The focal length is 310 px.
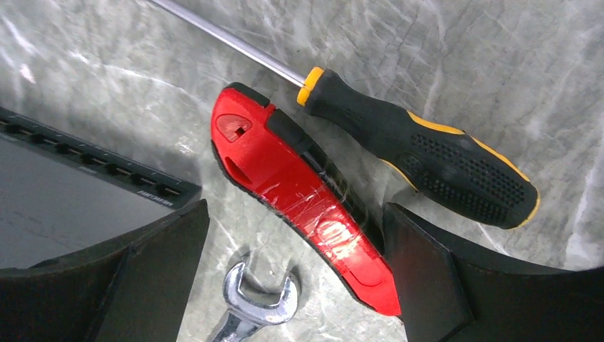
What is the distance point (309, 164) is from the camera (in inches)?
5.07

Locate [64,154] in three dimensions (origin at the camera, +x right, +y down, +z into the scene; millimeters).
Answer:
(-124, -7, 156)

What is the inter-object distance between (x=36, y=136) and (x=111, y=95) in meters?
0.048

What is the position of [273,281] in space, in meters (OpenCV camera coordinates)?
(-0.021, 0.068, 0.186)

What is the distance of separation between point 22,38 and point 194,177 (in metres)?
0.111

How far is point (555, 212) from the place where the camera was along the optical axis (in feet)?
0.458

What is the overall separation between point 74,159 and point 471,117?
7.46 inches

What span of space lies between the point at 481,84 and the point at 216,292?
18.9cm

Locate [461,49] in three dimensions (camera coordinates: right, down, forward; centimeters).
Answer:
(6.1, -4.8, 12.2)

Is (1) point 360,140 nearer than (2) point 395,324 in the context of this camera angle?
Yes

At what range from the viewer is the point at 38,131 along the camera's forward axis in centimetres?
16.6

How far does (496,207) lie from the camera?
11.4 centimetres

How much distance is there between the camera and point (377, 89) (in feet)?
0.438

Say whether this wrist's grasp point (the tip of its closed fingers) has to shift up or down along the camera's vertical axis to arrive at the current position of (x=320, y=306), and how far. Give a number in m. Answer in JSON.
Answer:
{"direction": "down", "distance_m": 0.065}

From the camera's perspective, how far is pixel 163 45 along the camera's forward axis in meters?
0.144

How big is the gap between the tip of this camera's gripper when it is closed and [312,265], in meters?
0.046

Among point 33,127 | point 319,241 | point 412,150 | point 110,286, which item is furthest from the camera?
point 33,127

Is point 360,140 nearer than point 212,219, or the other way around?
point 360,140

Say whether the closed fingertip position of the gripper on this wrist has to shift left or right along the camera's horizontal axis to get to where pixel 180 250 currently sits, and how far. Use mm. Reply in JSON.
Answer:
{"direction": "left", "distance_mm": 42}

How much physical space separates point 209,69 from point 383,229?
0.111 meters

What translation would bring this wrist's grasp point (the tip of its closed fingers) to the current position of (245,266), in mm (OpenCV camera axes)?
(-31, 38, 33)

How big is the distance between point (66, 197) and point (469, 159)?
0.190 metres

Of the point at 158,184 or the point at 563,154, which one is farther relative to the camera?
the point at 158,184

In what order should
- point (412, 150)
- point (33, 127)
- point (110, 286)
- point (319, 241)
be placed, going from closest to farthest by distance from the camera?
point (110, 286)
point (412, 150)
point (319, 241)
point (33, 127)

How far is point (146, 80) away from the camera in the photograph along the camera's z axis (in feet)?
0.499

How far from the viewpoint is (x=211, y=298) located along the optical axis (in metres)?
0.203

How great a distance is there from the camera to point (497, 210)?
0.375 feet
